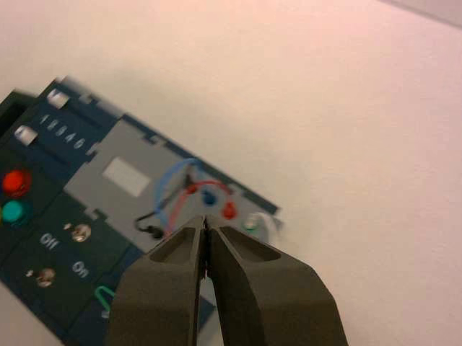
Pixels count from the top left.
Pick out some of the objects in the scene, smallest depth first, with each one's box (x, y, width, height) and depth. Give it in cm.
- black cable: [134, 173, 59, 66], 30.0 cm
- green push button: [1, 200, 24, 23], 31.6 cm
- blue cable: [154, 158, 48, 68], 31.7 cm
- red push button: [2, 169, 30, 29], 32.6 cm

